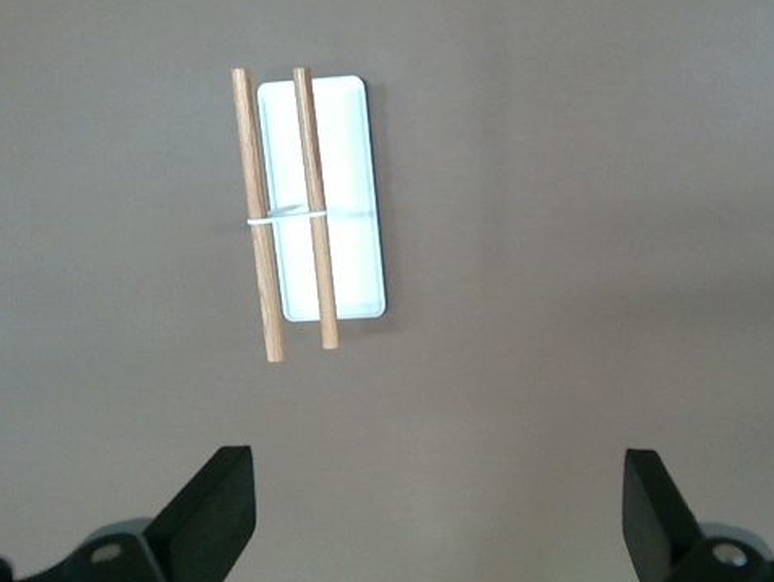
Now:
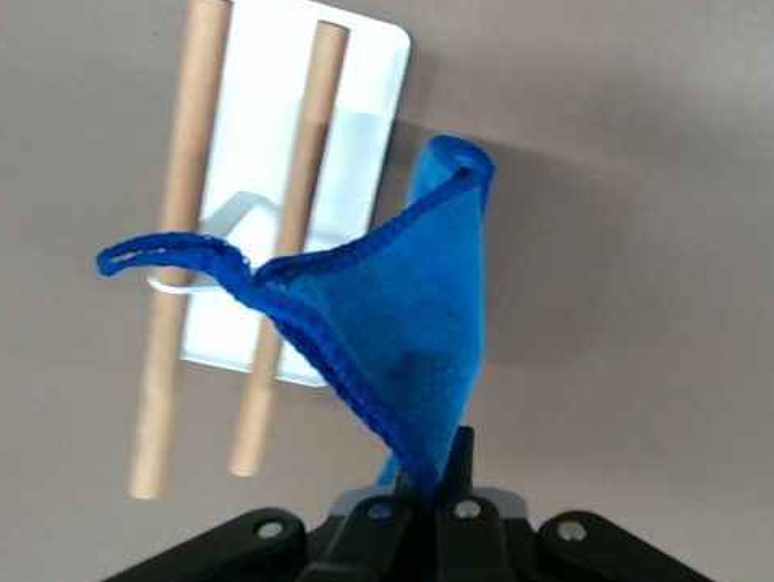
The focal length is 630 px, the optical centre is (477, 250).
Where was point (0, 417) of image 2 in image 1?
[200, 398]
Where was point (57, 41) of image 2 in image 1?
[184, 152]
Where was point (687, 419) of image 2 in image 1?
[641, 268]
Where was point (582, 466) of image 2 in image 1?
[580, 328]
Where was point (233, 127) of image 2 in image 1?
[284, 165]
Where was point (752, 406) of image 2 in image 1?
[686, 244]
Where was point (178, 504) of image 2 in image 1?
[318, 436]
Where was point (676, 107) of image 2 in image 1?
[534, 61]
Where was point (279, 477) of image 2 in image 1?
[376, 396]
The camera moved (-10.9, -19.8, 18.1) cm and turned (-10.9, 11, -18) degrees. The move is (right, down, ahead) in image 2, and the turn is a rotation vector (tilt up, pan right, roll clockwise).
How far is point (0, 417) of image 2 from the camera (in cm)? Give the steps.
Match in image 1: (200, 398)
Lens distortion: small
Corrected for the turn = (200, 398) rotated by (10.9, -11, 18) degrees = (29, 165)
Disparity in y = 165 − 417 = -252 px
Pixels from centre = 165 − 250 = -85 px
Depth = (focal length × move down − pixels from centre × move ahead) ÷ disparity = (630 × (-19.8) − (-85) × 18.1) ÷ (-252) = (-12474 − (-1538.5)) ÷ (-252) = -10935.5 ÷ (-252) = 43.4 cm
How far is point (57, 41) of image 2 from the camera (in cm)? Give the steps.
Match in image 1: (184, 152)
Lens distortion: small
Corrected for the turn = (184, 152) rotated by (10.9, -11, 18) degrees = (71, -120)
Disparity in y = -120 − 41 = -161 px
Pixels from centre = -120 − 250 = -370 px
Depth = (focal length × move down − pixels from centre × move ahead) ÷ disparity = (630 × (-19.8) − (-370) × 18.1) ÷ (-161) = (-12474 − (-6697)) ÷ (-161) = -5777 ÷ (-161) = 35.9 cm
